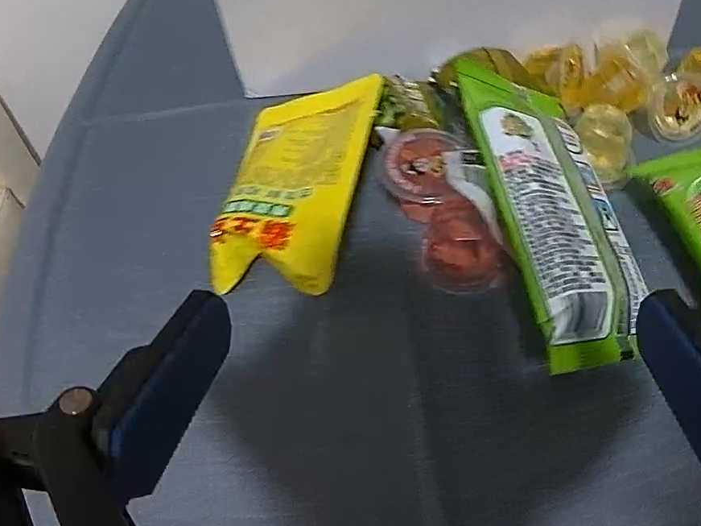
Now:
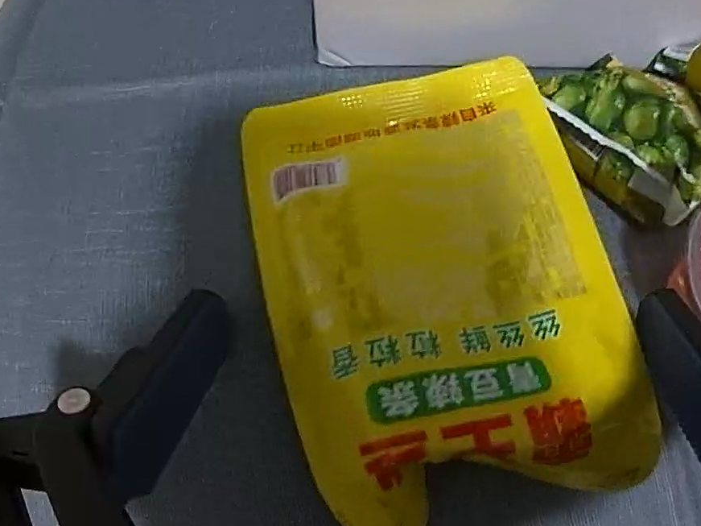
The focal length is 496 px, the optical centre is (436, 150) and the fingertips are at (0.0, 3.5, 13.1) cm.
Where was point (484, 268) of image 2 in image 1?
[300, 170]
